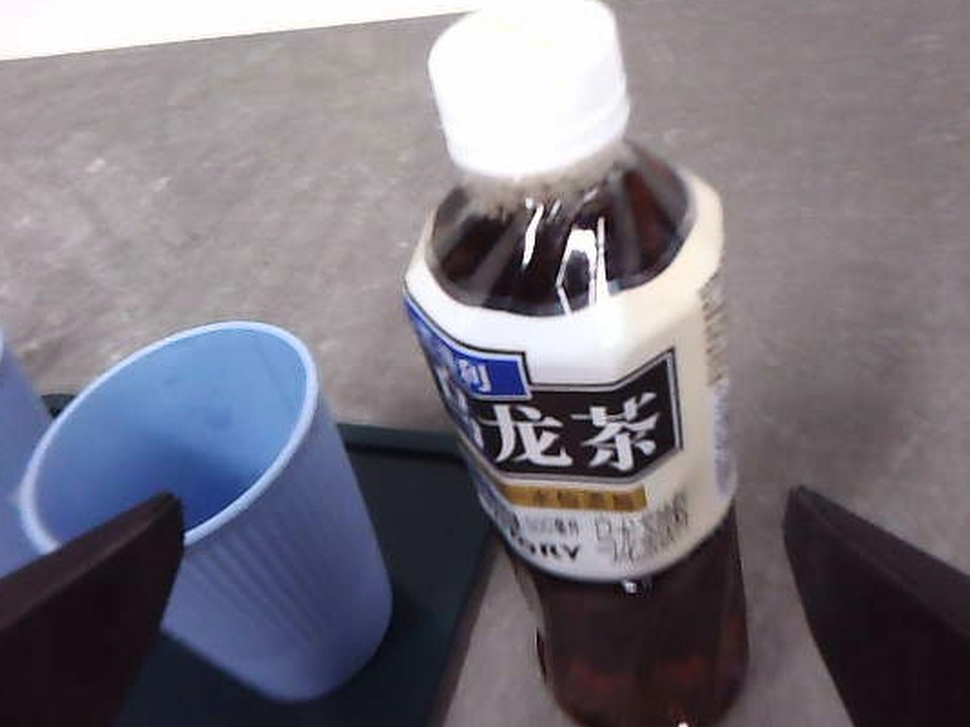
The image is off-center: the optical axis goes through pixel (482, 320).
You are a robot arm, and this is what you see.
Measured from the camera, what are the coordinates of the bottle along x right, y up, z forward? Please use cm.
(1.3, 0.3, 13.3)
